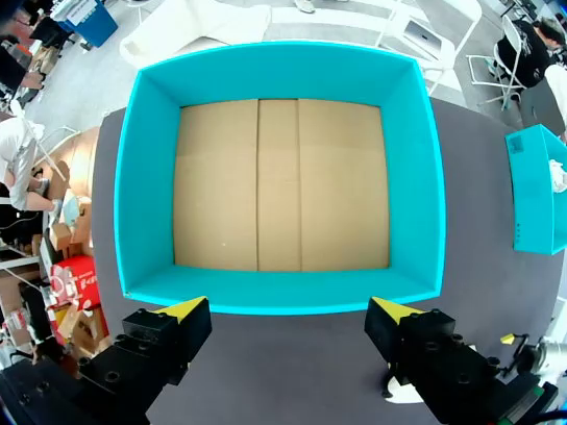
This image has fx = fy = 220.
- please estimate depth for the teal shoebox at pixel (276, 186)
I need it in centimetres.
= 33
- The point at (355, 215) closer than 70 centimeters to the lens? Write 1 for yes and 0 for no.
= 1
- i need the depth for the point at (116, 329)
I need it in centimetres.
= 34
